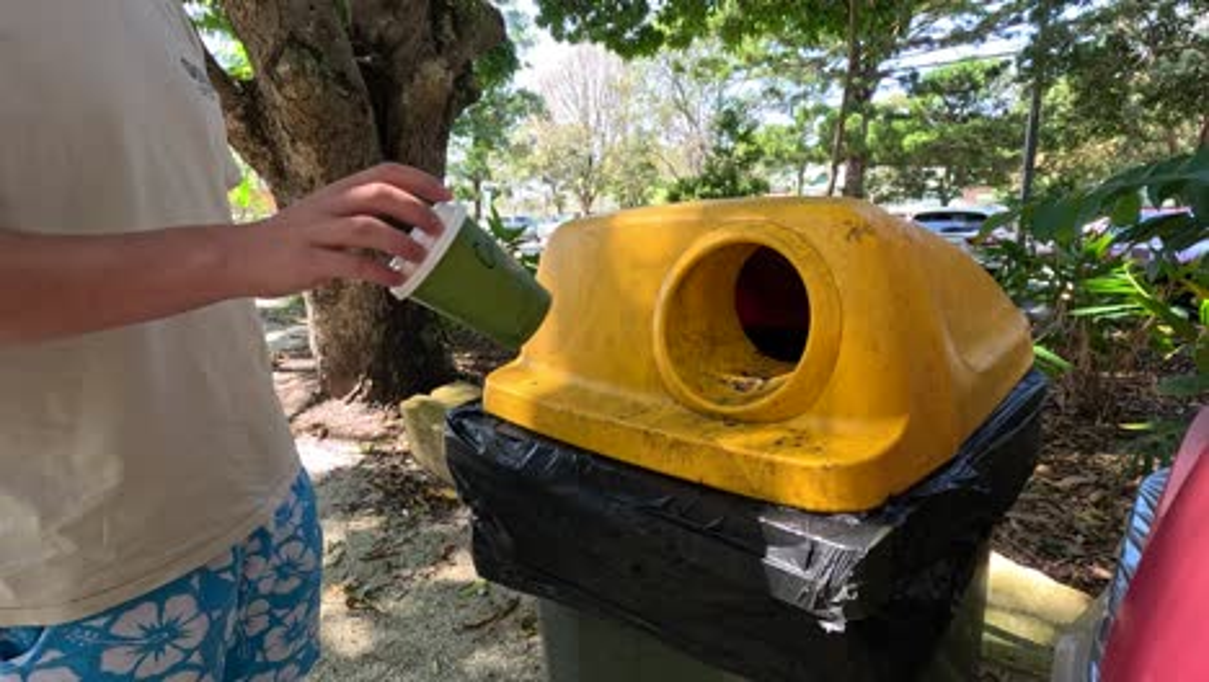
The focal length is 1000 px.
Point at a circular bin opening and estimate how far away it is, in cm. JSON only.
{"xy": [732, 326], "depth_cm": 106.2}
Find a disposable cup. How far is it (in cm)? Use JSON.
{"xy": [474, 280], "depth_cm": 72.7}
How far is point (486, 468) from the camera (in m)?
1.007
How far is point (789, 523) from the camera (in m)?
0.823
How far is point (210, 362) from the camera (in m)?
0.794
